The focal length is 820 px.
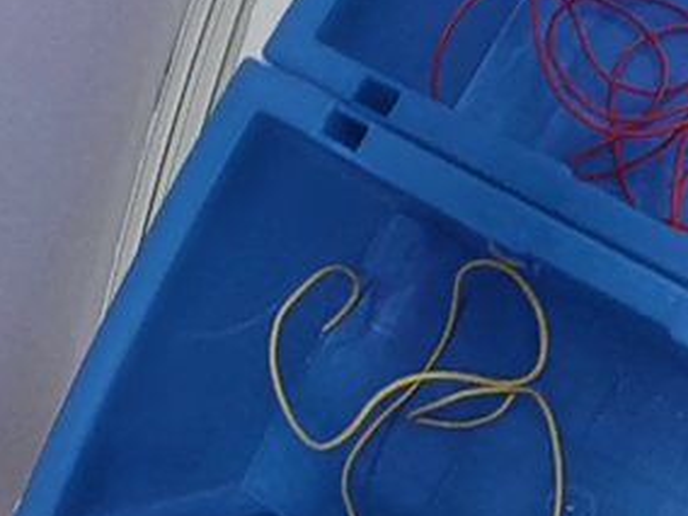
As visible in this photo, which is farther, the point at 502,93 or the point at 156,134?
the point at 156,134

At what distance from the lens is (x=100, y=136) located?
0.385m

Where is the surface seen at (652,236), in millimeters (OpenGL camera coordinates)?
(67, 4, -168)

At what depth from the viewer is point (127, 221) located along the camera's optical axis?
0.406 metres

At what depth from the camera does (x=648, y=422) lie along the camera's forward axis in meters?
0.263

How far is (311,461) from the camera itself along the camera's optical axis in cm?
30.5

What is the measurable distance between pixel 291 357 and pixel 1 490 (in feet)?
0.595

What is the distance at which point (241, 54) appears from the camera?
13.71 inches

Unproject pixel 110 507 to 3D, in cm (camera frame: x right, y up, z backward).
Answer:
(-7.4, -7.6, -24.0)

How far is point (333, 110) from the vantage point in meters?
0.199

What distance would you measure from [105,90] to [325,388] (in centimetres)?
18.3

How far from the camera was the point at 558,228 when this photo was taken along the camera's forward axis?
0.174 m

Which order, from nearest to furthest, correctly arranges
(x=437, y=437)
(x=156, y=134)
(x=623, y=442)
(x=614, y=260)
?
(x=614, y=260) → (x=623, y=442) → (x=437, y=437) → (x=156, y=134)

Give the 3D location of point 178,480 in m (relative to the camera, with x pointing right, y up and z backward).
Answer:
(-0.058, -0.075, -0.269)

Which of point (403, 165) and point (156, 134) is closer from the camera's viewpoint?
point (403, 165)

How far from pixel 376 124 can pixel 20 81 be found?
20.6 centimetres

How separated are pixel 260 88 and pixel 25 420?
248mm

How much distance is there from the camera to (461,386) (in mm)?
290

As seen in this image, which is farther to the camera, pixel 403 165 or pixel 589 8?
pixel 589 8

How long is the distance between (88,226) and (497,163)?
0.264m

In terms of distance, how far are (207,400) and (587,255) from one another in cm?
14.0

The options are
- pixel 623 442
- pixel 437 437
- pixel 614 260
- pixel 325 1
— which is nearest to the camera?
pixel 614 260

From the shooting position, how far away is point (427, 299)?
299 millimetres
